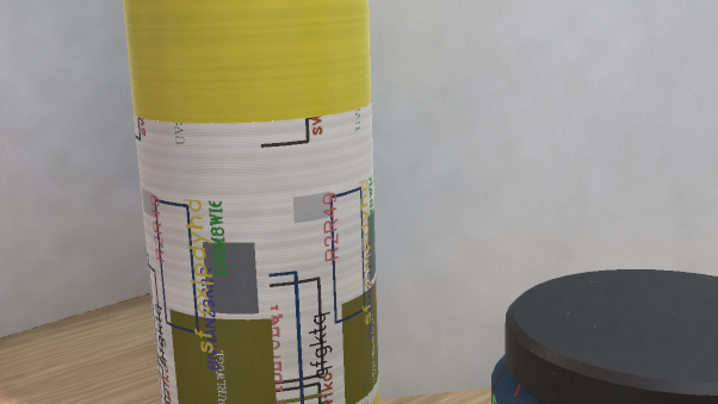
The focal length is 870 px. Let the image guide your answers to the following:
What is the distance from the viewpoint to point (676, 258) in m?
0.44

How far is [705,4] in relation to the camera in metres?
0.41

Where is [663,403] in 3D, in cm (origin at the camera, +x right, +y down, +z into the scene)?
(6.6, 4.4, 19.0)

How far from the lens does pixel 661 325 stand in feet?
0.72

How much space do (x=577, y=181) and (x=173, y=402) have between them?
0.708ft

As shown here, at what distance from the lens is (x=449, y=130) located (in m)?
0.40

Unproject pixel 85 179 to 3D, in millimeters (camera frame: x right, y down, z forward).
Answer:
(-169, -14, 534)

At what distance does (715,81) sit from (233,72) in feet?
0.83

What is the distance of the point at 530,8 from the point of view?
396 mm

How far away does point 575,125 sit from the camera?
0.41 meters

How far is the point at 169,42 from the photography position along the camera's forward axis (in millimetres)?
282

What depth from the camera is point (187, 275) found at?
301mm

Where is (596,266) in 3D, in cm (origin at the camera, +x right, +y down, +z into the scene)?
(11.6, 3.2, 43.1)

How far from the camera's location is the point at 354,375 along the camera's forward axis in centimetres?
32.3
